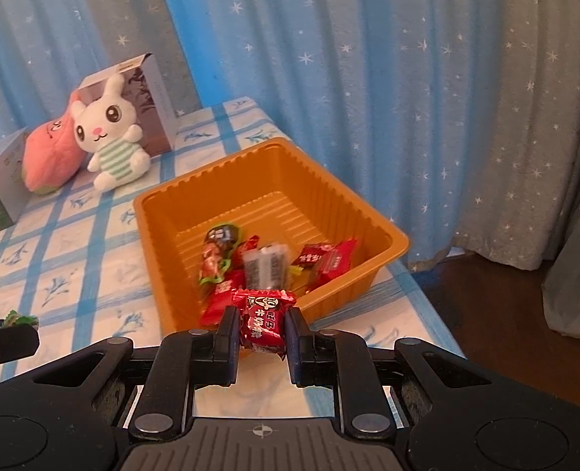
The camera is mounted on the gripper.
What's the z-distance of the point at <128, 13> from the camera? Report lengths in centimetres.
64 cm
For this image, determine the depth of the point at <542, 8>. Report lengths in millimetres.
667 mm
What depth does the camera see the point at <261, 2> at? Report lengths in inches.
27 in
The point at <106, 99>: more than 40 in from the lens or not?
no
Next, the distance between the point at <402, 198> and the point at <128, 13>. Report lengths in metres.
0.89 m
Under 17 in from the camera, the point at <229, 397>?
yes
